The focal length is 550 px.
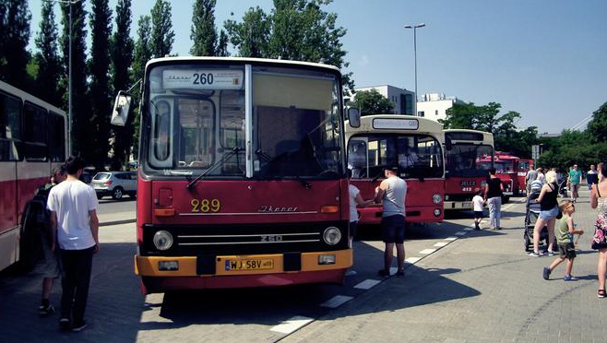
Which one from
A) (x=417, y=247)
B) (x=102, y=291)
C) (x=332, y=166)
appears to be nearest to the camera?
(x=332, y=166)

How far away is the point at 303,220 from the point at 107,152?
1597 inches

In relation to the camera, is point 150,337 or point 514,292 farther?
point 514,292

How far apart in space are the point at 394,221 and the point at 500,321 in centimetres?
271

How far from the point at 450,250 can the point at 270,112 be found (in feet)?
23.0

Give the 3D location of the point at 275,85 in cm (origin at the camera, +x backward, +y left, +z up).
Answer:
(-664, 34, 105)

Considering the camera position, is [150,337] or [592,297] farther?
[592,297]

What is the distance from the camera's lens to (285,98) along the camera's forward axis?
6.64 metres

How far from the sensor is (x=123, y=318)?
662 cm

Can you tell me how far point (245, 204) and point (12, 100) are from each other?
452 cm

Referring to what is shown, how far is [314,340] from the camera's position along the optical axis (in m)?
5.72

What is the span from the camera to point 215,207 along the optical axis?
6.17 m

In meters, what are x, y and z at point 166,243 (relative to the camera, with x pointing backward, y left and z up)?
(-6.12, 1.54, -0.81)

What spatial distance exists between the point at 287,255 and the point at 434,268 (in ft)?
14.3

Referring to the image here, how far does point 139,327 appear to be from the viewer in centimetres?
624

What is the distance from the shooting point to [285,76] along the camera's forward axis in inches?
265

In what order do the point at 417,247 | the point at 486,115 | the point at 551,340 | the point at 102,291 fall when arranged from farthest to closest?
the point at 486,115
the point at 417,247
the point at 102,291
the point at 551,340

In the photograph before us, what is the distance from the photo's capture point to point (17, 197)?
8.28 metres

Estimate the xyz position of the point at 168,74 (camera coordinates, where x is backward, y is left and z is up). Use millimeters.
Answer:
(-6455, 1597, 1150)

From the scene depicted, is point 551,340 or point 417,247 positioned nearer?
point 551,340

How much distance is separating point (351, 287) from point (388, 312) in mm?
1468

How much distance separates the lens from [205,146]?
248 inches

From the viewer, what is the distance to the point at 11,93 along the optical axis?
8.31 meters
